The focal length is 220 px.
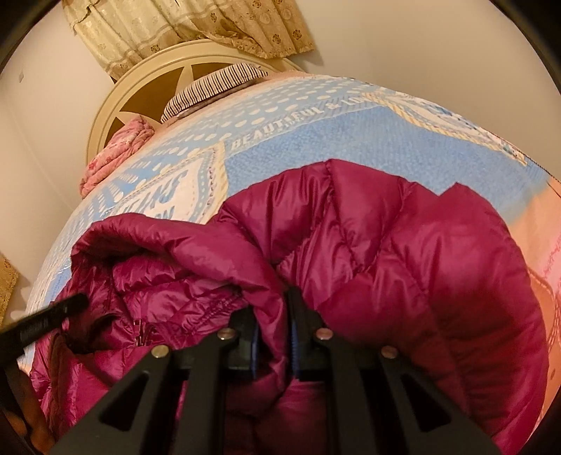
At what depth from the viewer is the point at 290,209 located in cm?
13.0

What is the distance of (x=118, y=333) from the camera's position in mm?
124

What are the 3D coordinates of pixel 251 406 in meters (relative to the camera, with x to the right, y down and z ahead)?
(-0.010, 0.073, 0.073)

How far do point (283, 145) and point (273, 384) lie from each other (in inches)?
10.91

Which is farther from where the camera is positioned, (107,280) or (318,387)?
(107,280)

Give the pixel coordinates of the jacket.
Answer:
(403,245)

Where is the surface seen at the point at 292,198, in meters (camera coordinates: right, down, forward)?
(0.011, -0.025, 0.133)

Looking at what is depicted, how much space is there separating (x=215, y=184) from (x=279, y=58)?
134.1 centimetres

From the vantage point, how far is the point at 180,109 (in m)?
0.935

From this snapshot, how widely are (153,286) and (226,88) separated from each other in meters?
1.138

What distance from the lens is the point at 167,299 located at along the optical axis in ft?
0.423

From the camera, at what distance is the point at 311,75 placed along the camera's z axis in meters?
0.735

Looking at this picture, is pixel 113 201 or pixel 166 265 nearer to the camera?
pixel 166 265

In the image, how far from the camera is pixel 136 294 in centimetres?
14.0

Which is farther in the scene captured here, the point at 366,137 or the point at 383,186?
the point at 366,137

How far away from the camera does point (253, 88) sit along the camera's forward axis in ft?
2.687

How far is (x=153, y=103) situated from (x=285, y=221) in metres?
1.548

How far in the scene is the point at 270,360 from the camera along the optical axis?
83 mm
